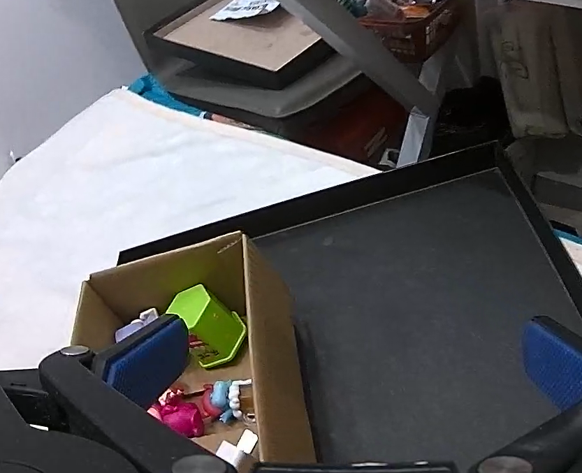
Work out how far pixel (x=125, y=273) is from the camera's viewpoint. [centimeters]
40.2 centimeters.
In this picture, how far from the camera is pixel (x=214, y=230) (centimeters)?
50.7 centimeters.
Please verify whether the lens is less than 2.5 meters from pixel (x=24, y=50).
Yes.
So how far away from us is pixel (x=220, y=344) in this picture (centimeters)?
40.0 centimeters.
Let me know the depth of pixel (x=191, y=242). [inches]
20.2 inches.
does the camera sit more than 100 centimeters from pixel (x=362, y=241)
No.
